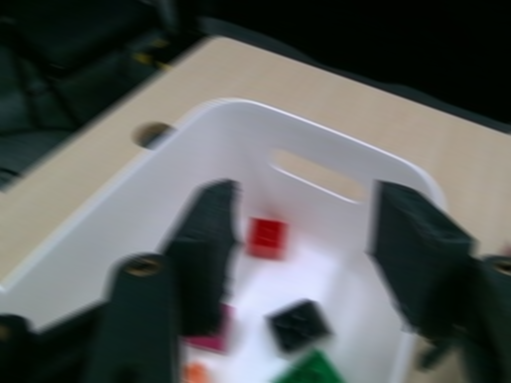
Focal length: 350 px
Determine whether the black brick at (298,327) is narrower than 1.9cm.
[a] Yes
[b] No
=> b
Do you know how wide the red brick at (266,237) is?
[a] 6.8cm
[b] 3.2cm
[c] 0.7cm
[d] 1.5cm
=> b
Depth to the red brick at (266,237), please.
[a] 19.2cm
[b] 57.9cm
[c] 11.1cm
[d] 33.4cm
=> d
